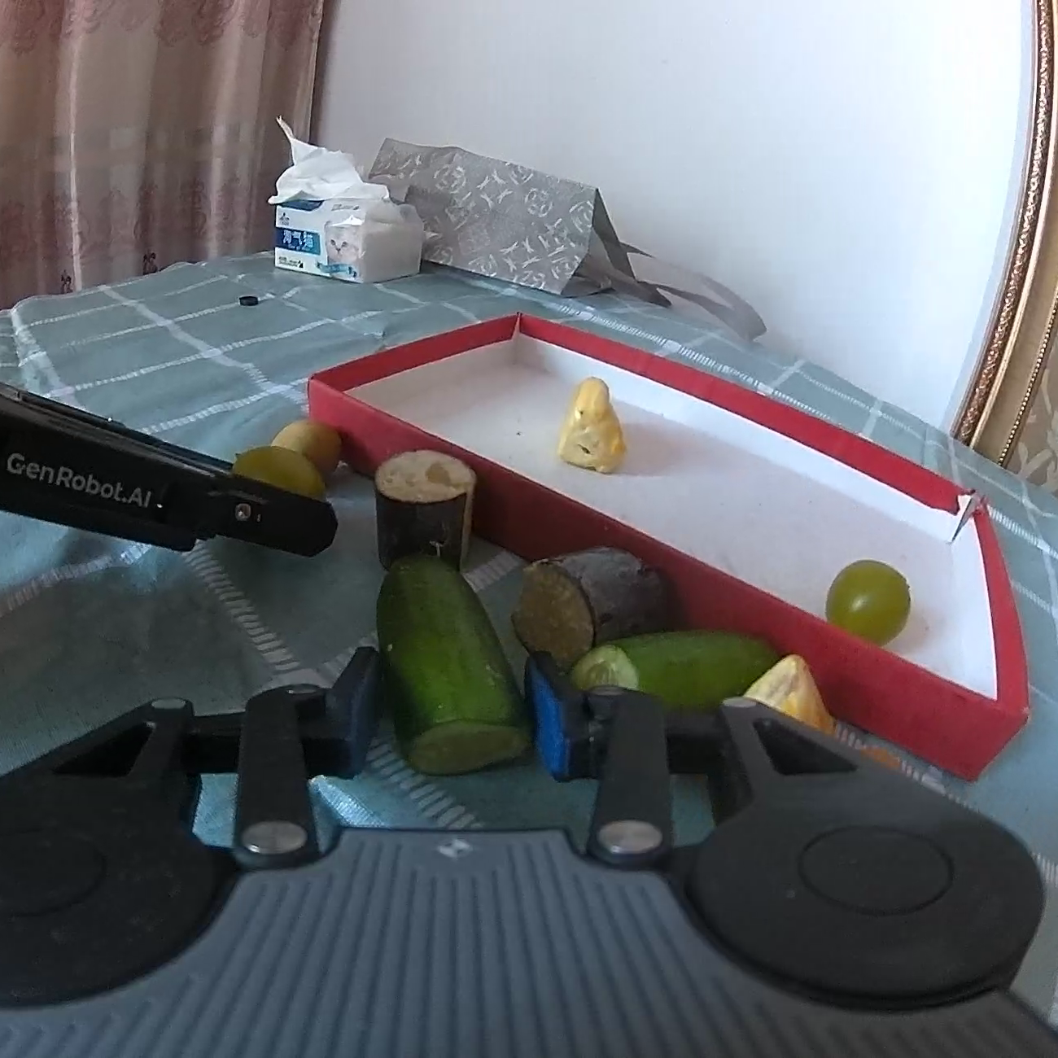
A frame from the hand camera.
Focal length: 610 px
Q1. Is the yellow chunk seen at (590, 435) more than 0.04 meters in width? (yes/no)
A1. No.

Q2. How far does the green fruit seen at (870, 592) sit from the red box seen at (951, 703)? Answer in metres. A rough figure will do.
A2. My estimate is 0.06 meters.

